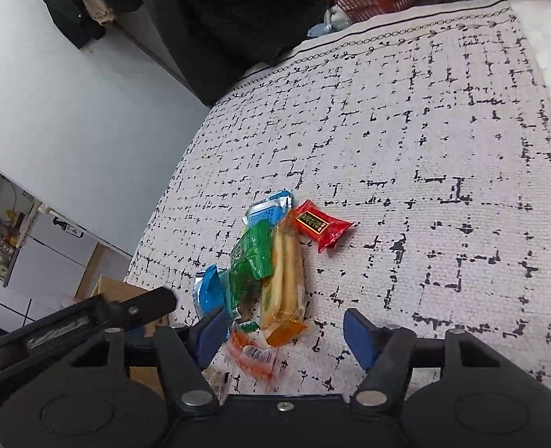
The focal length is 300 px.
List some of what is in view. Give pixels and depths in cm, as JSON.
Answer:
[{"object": "red packet", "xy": [319, 225], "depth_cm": 23.4}, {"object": "orange packet", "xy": [256, 355], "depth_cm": 20.5}]

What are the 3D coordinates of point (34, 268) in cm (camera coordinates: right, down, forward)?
(-208.4, 34.8, 191.6)

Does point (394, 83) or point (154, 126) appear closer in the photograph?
point (394, 83)

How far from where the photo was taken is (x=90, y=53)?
1106 millimetres

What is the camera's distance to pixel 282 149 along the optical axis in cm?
36.0

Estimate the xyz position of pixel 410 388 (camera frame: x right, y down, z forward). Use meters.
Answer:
(0.071, 0.086, 0.127)

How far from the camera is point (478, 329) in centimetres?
13.0

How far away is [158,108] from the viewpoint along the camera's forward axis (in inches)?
56.23

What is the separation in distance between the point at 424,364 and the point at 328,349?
0.124 meters

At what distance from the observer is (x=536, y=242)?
126 mm

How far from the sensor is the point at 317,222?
0.779 feet

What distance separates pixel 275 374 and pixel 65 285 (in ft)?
8.904

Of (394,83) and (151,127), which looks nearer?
(394,83)

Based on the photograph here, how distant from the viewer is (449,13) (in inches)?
10.57

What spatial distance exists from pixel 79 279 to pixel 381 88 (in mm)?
2764

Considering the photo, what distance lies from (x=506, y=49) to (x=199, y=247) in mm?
437

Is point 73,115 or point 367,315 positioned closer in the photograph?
point 367,315

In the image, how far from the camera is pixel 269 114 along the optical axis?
425mm
